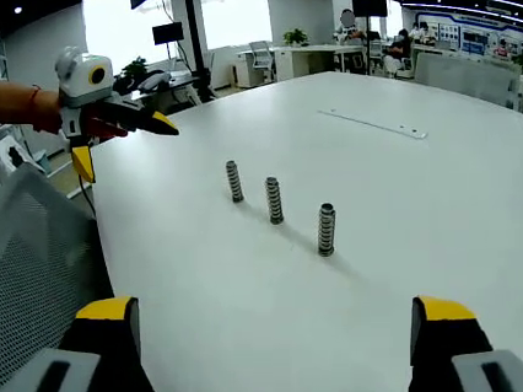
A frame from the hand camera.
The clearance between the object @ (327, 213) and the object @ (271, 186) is 6.3 cm.
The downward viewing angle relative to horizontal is 34°.
